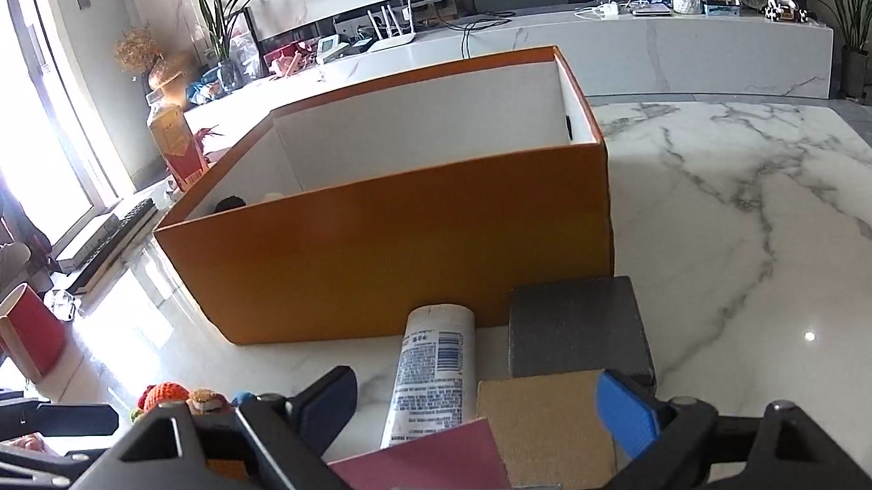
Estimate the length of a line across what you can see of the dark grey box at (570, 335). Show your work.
Physical size: about 7.2 cm
Edges: (508, 335), (646, 335)
Apparent size = 646 - 508 = 138 px
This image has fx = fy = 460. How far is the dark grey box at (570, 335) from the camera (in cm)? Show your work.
Distance = focal length * physical size / apparent size = 460 * 7.2 / 138 = 24.0 cm
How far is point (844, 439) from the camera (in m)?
0.170
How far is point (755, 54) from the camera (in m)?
1.323
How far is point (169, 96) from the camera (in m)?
1.933
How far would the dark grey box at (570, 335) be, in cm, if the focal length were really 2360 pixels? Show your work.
Distance = focal length * physical size / apparent size = 2360 * 7.2 / 138 = 123.1 cm
